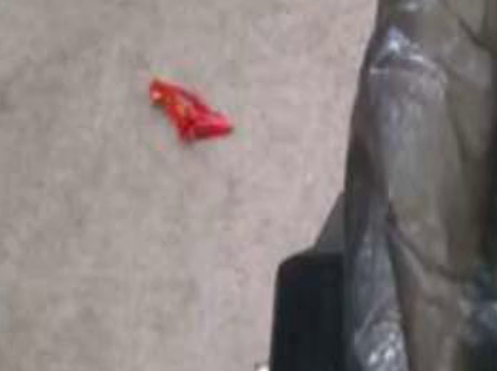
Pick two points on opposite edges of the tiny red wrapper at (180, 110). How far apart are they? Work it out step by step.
True size ≈ 8.1 cm
Opposite edges: (148, 87), (219, 139)
Apparent size = sqrt((219 - 148)^2 + (139 - 87)^2) = 88 px
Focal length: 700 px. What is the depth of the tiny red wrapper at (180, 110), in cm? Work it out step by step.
Depth = focal length * true size / apparent size = 700 * 8.1 / 88 = 64.4 cm
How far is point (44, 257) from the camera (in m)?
0.587
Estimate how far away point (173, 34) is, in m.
0.713
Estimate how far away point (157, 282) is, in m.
0.582
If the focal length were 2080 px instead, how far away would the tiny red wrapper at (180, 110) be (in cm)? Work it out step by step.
Depth = focal length * true size / apparent size = 2080 * 8.1 / 88 = 191.5 cm
